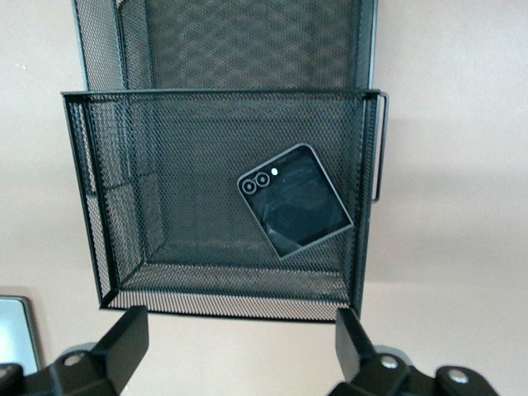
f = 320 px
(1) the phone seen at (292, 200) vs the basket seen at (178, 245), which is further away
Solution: The basket
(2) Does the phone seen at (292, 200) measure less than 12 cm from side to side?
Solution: Yes
